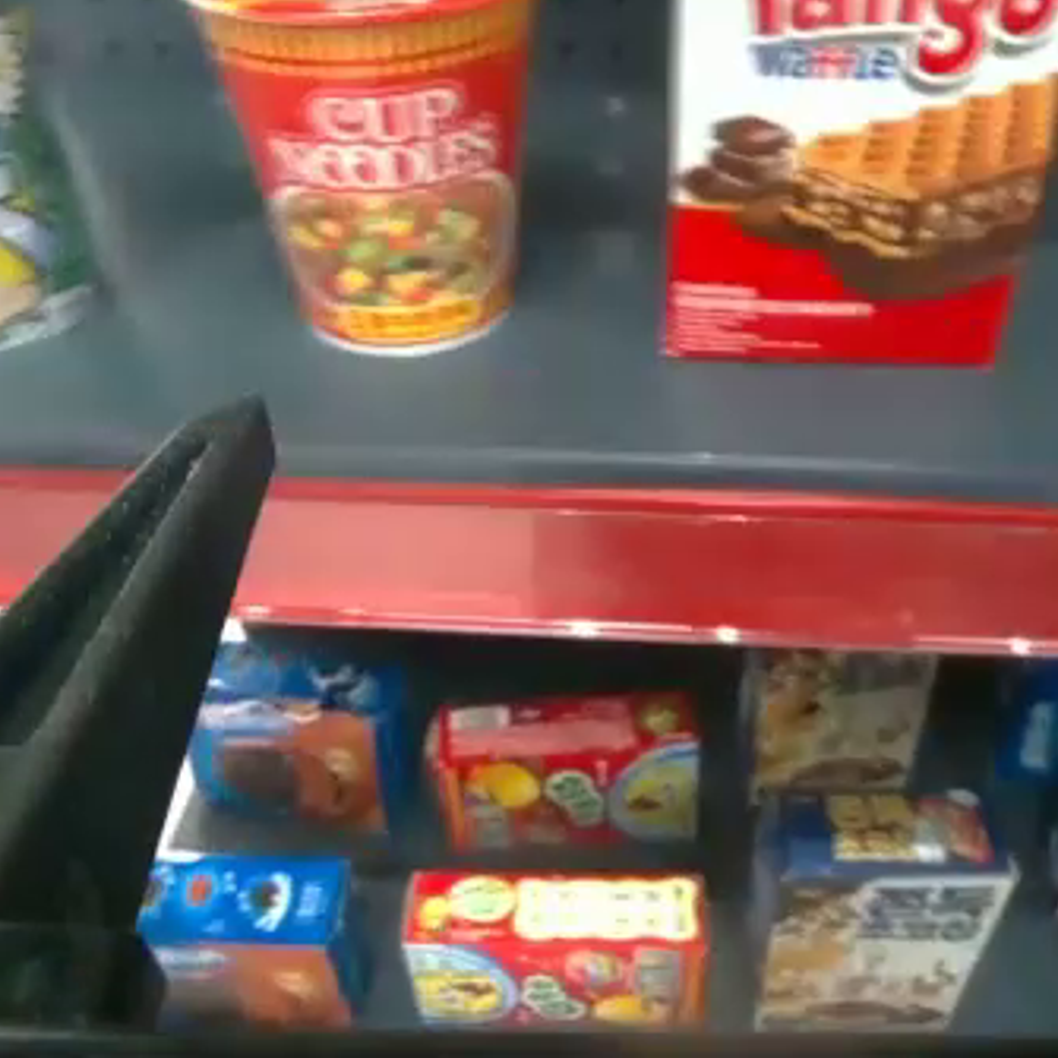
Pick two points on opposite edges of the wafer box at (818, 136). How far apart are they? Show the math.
Actual size ~ 9.7 cm
Edge pixels: (674, 132), (1056, 145)
Apparent size = sqrt((1056 - 674)**2 + (145 - 132)**2) = 382 px
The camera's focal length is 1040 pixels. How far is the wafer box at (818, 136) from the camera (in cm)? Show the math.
Distance = focal length * actual size / apparent size = 1040 * 9.7 / 382 = 26.4 cm
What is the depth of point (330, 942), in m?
0.509
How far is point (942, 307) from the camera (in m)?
0.294
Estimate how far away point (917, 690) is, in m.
0.618
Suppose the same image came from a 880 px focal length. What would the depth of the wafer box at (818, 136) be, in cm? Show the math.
Distance = focal length * actual size / apparent size = 880 * 9.7 / 382 = 22.3 cm
